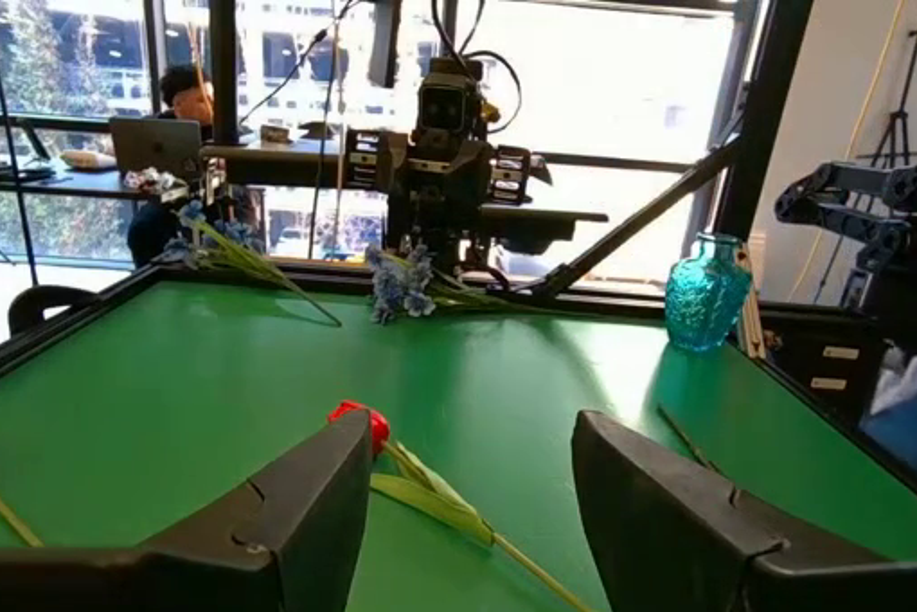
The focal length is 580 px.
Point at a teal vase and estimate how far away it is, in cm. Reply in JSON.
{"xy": [709, 287], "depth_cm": 64.5}
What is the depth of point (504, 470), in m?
0.42
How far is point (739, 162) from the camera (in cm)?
68.5
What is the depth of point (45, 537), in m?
0.32
